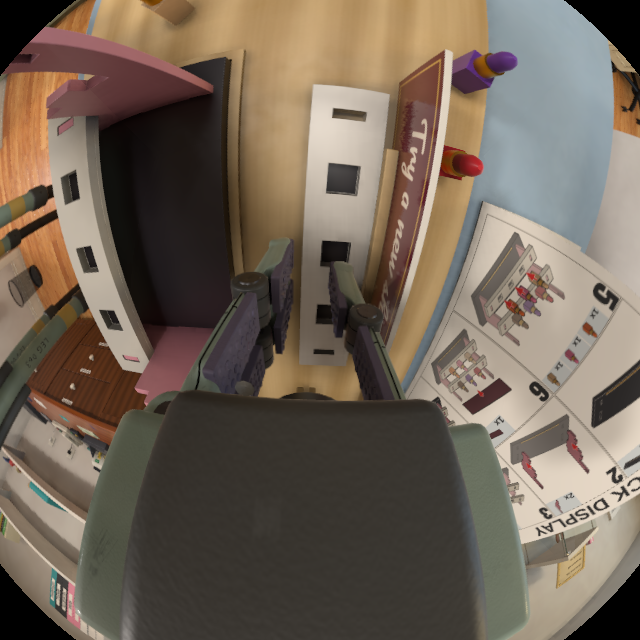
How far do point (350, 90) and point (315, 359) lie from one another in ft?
0.75

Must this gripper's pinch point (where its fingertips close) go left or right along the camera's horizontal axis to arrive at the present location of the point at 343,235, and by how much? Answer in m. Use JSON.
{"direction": "right", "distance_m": 0.022}

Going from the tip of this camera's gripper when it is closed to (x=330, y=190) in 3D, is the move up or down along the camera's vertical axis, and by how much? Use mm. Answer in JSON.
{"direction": "up", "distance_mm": 71}

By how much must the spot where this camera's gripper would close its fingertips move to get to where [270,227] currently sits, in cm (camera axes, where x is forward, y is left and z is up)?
(3.8, 3.2, 5.2)

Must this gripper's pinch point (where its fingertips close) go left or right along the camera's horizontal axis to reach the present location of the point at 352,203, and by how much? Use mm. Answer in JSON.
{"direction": "right", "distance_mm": 27}

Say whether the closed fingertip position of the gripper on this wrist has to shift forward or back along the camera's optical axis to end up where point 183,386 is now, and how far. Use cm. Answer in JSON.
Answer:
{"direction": "back", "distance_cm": 7.6}

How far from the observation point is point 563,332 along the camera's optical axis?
0.392ft

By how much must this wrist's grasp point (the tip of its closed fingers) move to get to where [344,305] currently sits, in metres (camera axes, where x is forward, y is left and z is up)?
(-0.027, -0.016, -0.011)

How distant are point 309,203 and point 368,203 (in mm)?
40

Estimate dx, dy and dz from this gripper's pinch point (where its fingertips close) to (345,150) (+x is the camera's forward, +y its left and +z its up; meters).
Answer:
(-0.005, -0.021, 0.089)

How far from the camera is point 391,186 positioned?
0.13 meters

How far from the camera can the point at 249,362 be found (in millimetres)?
92

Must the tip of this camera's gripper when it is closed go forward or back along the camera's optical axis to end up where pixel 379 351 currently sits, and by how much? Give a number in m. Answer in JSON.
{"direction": "back", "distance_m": 0.048}

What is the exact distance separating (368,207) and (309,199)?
0.04 meters

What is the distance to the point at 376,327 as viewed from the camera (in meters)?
0.10

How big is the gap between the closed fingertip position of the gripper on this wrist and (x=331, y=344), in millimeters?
105

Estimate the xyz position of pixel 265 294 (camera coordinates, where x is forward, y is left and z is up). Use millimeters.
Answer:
(91, 21, 10)

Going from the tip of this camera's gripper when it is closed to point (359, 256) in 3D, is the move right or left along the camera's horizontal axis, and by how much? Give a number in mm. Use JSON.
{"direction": "right", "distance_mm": 34}

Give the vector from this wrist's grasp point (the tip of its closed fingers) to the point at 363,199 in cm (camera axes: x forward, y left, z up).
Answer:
(1.5, -3.4, 6.3)

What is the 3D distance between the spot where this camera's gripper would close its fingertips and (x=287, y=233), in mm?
66
